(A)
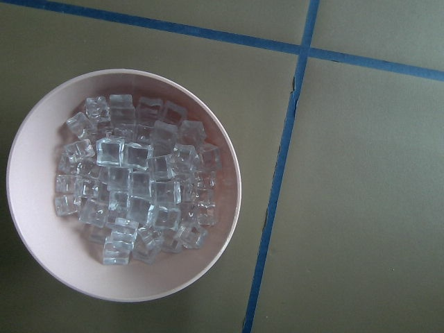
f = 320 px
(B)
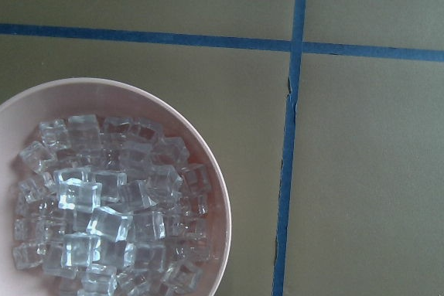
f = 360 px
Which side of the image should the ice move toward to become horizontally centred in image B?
Right.
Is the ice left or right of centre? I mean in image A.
Left.
